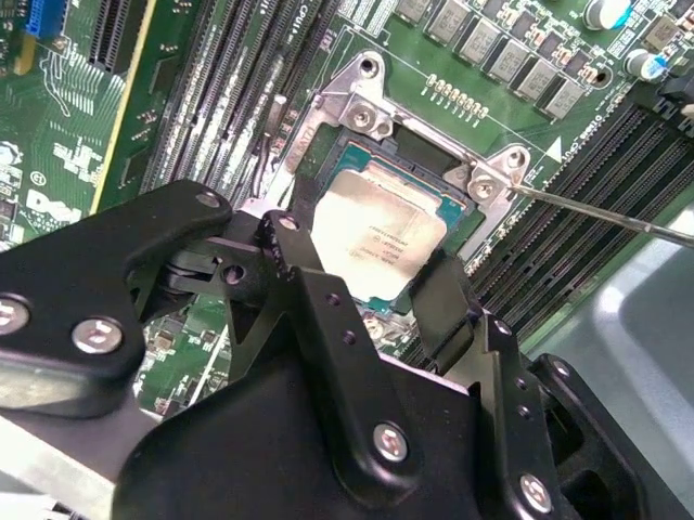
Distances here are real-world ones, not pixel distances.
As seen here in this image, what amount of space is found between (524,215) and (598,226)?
0.088ft

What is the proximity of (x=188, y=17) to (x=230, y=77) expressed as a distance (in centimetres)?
2.0

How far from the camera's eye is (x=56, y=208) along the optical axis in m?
0.156

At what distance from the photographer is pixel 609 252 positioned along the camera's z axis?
15.7 centimetres

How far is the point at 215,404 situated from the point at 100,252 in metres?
0.034

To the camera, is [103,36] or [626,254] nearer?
[103,36]

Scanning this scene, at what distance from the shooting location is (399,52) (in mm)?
126

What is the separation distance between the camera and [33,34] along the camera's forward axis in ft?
0.381

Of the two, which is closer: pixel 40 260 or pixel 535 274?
pixel 40 260

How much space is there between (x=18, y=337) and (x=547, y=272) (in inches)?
6.28

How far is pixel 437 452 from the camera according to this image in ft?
0.249

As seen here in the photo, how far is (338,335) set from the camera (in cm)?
7.9

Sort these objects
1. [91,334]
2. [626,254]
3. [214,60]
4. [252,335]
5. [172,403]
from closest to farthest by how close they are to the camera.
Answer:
[91,334], [252,335], [214,60], [626,254], [172,403]

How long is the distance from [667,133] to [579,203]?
3.2 cm

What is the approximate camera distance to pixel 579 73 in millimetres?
127

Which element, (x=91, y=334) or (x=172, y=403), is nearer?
(x=91, y=334)

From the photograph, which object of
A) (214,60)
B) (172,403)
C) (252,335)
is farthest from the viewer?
(172,403)

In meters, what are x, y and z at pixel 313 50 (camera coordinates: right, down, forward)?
(-0.009, -0.061, 0.125)

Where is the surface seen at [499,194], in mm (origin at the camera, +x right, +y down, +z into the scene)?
(52, -21, 144)

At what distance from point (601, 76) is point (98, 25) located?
0.145 metres

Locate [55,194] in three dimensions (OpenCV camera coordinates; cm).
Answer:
(-10.4, -2.2, 15.3)

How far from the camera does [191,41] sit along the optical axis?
12.3 cm

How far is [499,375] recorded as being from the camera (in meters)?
0.096
